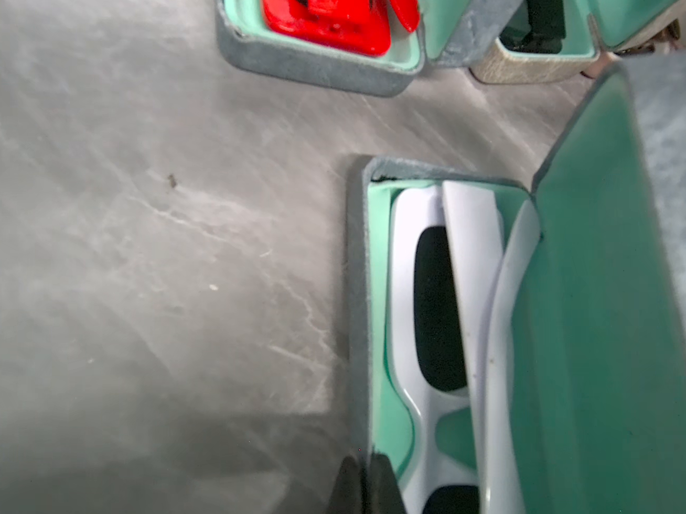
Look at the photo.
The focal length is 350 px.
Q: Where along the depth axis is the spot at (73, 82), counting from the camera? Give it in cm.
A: 10.1
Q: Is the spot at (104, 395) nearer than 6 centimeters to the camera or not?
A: no
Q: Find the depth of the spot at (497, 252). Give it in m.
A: 0.103
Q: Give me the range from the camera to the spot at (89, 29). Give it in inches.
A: 4.1
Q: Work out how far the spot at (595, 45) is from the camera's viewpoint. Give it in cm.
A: 15.3
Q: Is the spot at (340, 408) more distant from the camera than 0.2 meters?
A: no
